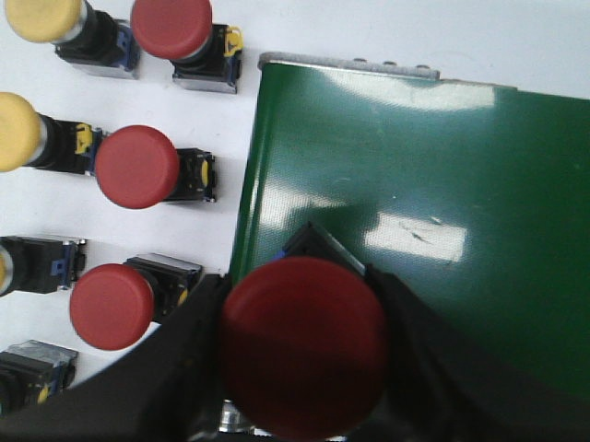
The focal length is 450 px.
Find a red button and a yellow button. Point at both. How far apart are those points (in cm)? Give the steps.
Red button: at (304, 327), depth ≈ 9.4 cm
Yellow button: at (40, 20), depth ≈ 21.1 cm
Gap in the image plane ≈ 16.3 cm
Depth gap = 21.1 − 9.4 = 11.7 cm
Straight-line distance = √(gap in the image plane² + depth gap²) = √(16.3² + 11.7²) = 20.1 cm
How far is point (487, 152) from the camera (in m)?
0.19
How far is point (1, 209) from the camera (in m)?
0.29
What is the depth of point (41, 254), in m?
0.24
